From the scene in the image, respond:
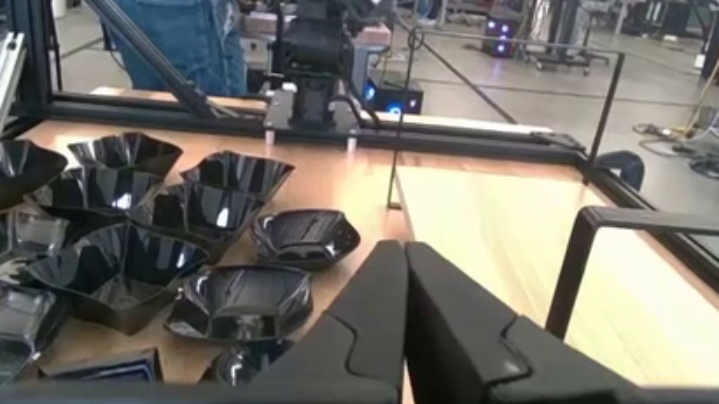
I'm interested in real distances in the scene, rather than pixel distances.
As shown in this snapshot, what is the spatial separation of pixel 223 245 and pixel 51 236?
13.6cm

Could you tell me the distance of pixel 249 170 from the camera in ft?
1.70

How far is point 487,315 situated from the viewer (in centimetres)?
7.5

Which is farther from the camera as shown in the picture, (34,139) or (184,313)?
(34,139)

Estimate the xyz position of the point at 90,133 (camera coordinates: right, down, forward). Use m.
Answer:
(-0.332, -0.084, 0.687)

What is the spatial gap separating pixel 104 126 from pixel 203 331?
1.489ft

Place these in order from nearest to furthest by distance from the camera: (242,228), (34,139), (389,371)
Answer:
(389,371) → (242,228) → (34,139)

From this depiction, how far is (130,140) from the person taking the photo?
59.6 cm

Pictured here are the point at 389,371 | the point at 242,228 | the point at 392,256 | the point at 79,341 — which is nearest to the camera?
the point at 389,371

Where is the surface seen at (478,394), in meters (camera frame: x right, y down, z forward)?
(0.013, 0.021, 0.064)

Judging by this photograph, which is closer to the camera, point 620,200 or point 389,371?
point 389,371

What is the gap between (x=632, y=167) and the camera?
2.520 ft

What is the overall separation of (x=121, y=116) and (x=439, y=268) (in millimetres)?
718

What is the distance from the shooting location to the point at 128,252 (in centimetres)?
42.9

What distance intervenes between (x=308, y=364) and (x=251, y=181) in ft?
1.53

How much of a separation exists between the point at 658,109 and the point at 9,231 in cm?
379.1

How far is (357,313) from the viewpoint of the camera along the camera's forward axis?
75 mm

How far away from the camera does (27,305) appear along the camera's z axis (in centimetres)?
35.7

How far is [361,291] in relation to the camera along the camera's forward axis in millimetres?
82

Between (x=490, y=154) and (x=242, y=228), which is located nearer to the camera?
(x=242, y=228)

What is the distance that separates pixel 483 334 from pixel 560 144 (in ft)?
2.47

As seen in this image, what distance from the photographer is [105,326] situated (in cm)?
38.2

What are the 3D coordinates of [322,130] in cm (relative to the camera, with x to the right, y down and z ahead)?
(-4.7, -9.0, 70.9)
